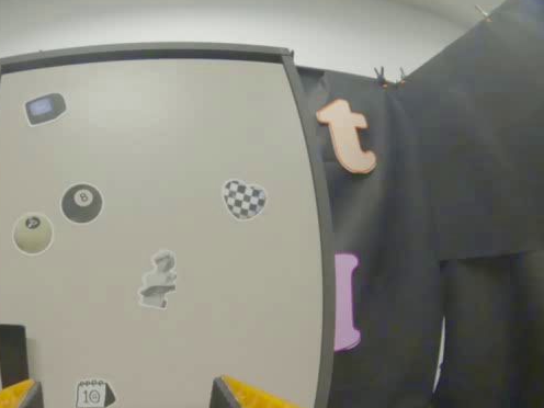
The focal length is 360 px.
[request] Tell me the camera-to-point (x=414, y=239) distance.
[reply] 1146 mm
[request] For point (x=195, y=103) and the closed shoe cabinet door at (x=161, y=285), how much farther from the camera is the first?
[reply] 65 mm
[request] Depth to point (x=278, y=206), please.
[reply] 387 mm
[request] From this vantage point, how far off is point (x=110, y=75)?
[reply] 367 mm
